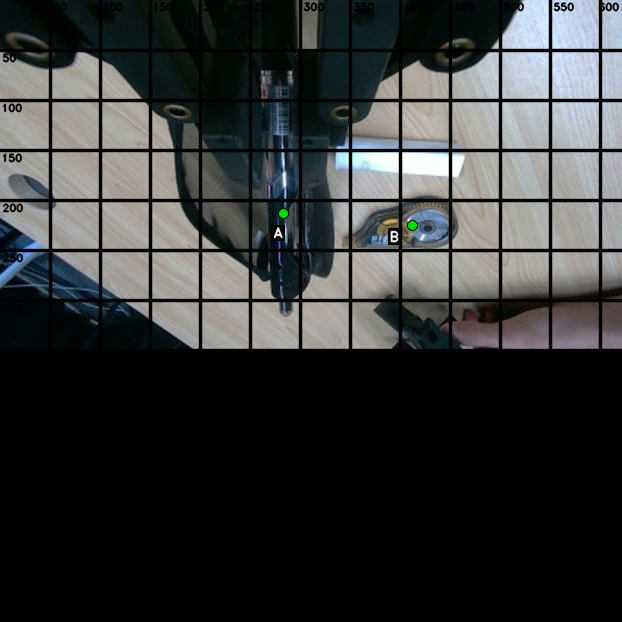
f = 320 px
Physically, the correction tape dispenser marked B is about 7.4 centimetres in length.
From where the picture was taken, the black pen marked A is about 12.2 centimetres away.
